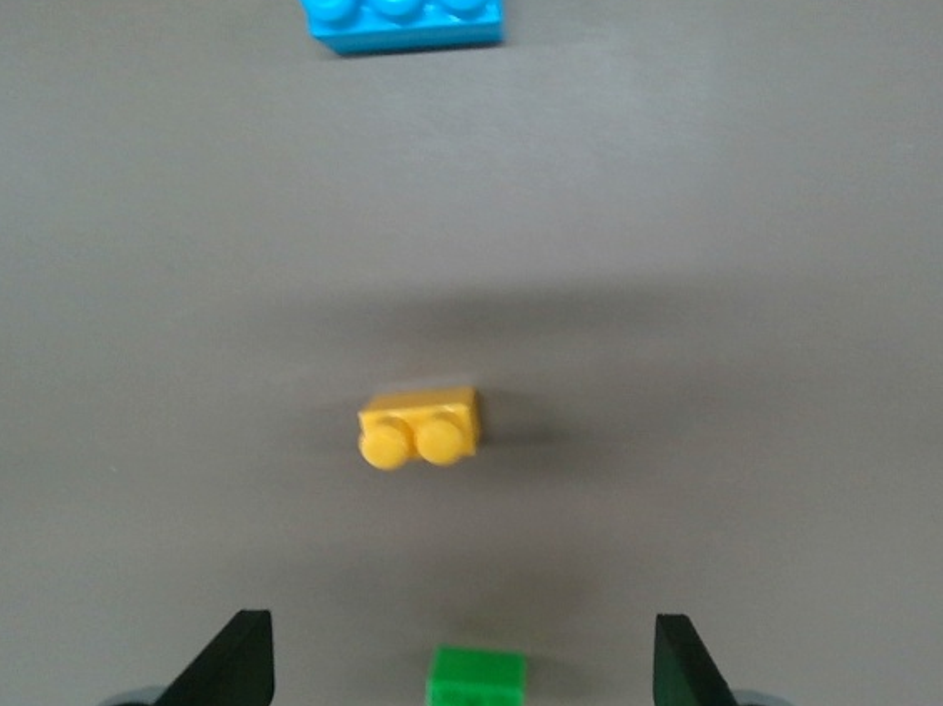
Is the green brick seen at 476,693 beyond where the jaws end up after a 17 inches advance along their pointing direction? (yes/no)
no

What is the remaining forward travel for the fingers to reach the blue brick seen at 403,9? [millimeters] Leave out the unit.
154

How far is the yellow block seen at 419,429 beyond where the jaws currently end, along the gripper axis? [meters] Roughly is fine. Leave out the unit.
0.20

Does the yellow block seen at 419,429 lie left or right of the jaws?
left

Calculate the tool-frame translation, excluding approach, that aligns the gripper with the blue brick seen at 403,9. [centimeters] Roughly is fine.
4 to the left and 22 up

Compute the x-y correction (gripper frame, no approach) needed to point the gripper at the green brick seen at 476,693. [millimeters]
10 to the left and 163 down

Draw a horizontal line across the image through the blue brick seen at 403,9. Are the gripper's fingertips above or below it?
below

